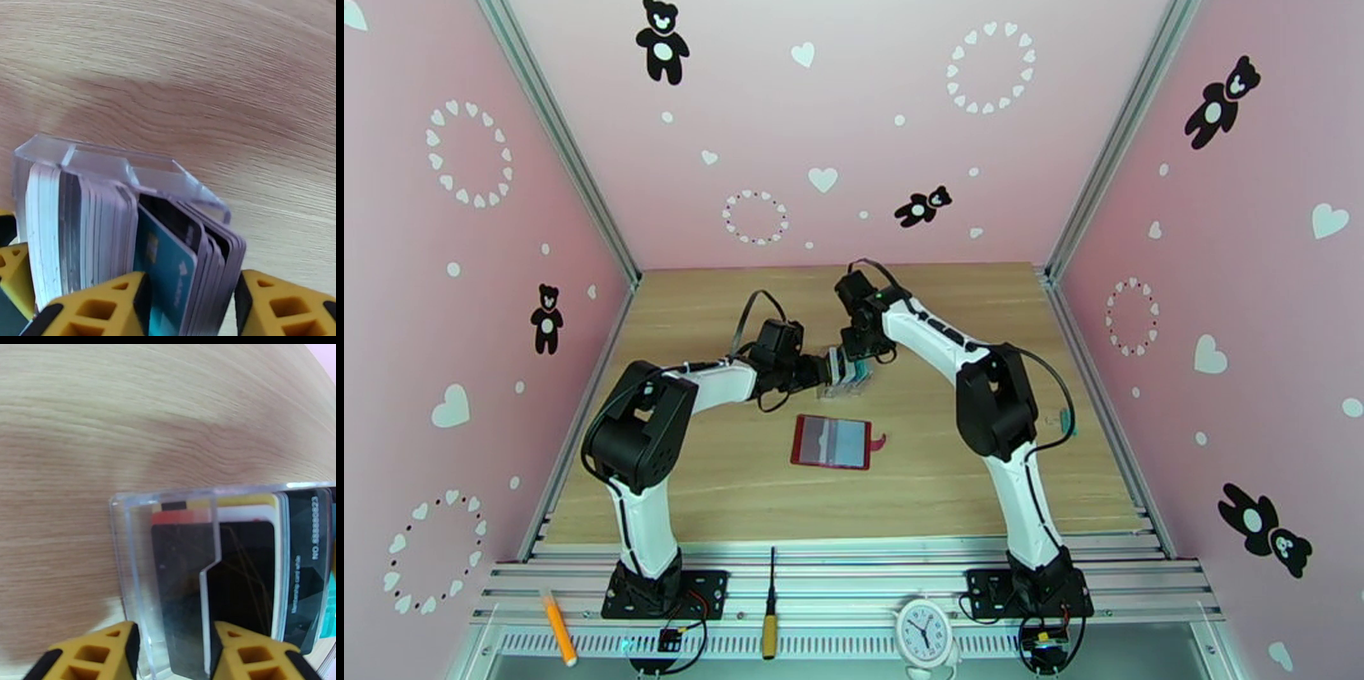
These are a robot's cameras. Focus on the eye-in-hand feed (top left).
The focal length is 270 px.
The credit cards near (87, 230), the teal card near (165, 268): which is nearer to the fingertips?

Go with the teal card.

